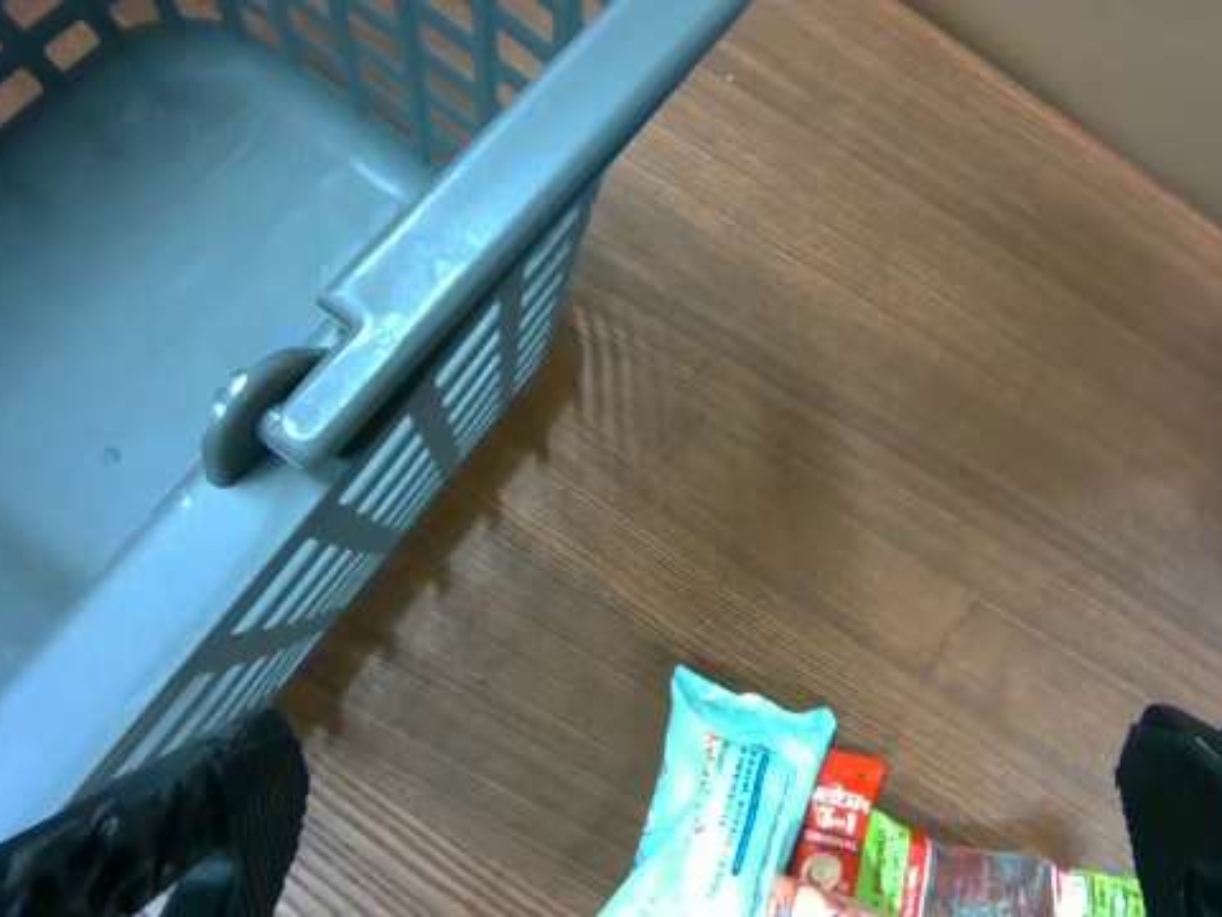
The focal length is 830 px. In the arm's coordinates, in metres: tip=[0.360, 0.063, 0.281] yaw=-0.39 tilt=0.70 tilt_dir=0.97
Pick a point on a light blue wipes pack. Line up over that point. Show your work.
Light blue wipes pack: at (729, 790)
Where the gripper would land: (597, 677)
Gap right in the picture ≈ 0.057 m
Gap up in the picture ≈ -0.048 m
Picture right, in the arm's axes = (cos(yaw), sin(yaw)) = (cos(-0.39), sin(-0.39)) = (0.925, -0.380)
Picture up, in the arm's axes = (-sin(yaw), cos(yaw)) = (0.380, 0.925)
Move = gap right × picture right + gap up × picture up = 0.057 × (0.925, -0.380) + (-0.048) × (0.380, 0.925) = (0.034, -0.066) m
Goal = tip + move = (0.360, 0.063) + (0.034, -0.066) = (0.394, -0.003) m
Length of the move = √(0.034² + (-0.066)²) = 0.074 m
Lined up already (within 0.02 m)? 0.074 ≥ 0.02, so no
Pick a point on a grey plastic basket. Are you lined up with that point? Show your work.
Grey plastic basket: at (204, 304)
Where the gripper would land: (597, 677)
Gap right in the picture ≈ -0.179 m
Gap up in the picture ≈ 0.156 m
Picture right, in the arm's axes = (cos(yaw), sin(yaw)) = (cos(-0.39), sin(-0.39)) = (0.925, -0.380)
Picture up, in the arm's axes = (-sin(yaw), cos(yaw)) = (0.380, 0.925)
Move = gap right × picture right + gap up × picture up = -0.179 × (0.925, -0.380) + 0.156 × (0.380, 0.925) = (-0.106, 0.212) m
Goal = tip + move = (0.360, 0.063) + (-0.106, 0.212) = (0.254, 0.275) m
Length of the move = √((-0.106)² + 0.212²) = 0.237 m
Lined up (within 0.02 m)? 0.237 ≥ 0.02, so no
